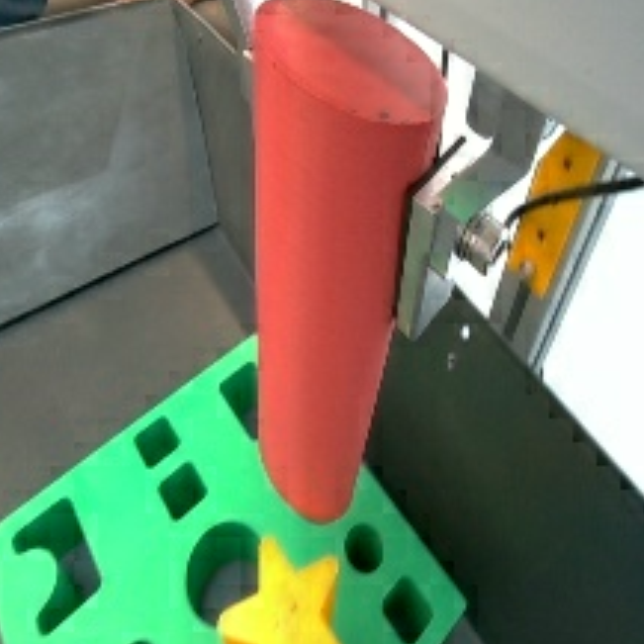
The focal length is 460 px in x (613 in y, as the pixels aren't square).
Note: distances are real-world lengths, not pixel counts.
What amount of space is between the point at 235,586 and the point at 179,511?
6.3 centimetres

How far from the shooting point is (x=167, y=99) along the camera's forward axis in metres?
0.535

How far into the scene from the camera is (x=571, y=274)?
31.1 cm

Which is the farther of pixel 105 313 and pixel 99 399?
pixel 105 313

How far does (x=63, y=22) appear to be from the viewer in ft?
1.628

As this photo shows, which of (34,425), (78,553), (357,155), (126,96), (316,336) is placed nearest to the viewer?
(357,155)

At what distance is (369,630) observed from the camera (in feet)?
0.936

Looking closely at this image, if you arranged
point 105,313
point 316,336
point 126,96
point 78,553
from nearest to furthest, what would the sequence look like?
point 316,336 → point 78,553 → point 105,313 → point 126,96

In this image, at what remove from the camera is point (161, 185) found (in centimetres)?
52.7

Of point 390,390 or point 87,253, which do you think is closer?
point 390,390

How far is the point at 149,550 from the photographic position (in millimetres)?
306

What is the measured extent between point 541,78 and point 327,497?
0.510ft

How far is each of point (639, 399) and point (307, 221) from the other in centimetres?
46.2

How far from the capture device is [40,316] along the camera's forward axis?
47.2 cm

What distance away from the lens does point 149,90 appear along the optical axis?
0.528m

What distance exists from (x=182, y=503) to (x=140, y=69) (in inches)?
14.73

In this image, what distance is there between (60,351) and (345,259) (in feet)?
1.362

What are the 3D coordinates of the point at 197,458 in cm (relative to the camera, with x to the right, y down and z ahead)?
(-9.2, 7.6, 34.3)

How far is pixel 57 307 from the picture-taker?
1.570 ft

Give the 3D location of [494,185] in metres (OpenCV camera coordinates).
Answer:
(0.039, -0.023, 0.105)

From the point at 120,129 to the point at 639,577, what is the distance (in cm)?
54.3

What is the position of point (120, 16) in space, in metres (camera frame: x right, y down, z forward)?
(-0.227, -0.258, 0.519)

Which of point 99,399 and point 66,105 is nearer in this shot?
point 99,399
